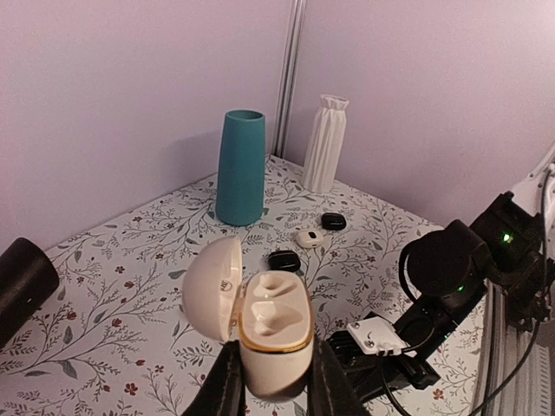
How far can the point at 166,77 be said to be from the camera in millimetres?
523

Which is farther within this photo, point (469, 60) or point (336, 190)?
point (336, 190)

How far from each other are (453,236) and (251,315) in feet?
0.691

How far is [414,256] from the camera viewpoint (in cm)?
23.6

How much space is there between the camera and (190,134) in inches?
25.29

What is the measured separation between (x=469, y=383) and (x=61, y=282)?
0.651 meters

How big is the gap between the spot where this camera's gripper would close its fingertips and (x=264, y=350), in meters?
0.027

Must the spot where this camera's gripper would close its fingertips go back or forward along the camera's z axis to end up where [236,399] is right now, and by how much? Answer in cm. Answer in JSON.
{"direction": "back", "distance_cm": 3.2}

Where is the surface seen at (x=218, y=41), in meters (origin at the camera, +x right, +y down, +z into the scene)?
(-0.125, -0.364, 0.586)

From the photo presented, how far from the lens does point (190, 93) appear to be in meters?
0.591

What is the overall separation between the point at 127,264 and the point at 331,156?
0.508m

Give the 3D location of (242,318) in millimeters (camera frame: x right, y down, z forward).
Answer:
(-9, 32, 78)

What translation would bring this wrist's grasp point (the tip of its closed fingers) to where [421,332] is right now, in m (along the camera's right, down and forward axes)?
(0.146, 0.077, 0.160)

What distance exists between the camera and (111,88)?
437mm

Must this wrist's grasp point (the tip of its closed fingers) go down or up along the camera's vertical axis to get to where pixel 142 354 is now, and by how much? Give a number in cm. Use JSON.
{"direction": "down", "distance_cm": 14.0}

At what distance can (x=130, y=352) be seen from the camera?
31.8 centimetres

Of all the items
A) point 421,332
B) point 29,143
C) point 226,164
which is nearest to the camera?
point 421,332

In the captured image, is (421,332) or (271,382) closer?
(271,382)

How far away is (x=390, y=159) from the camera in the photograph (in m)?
0.763

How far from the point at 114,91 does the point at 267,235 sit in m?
0.396

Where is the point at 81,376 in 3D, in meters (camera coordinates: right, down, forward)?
(-0.239, 0.213, 0.268)

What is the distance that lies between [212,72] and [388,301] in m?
0.591

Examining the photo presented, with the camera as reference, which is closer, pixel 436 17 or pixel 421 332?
pixel 421 332

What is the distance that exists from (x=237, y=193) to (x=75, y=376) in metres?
0.406

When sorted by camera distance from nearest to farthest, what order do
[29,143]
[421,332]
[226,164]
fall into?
[421,332] < [29,143] < [226,164]

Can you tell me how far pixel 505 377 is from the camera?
0.314 m

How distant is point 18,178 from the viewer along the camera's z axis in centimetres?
34.9
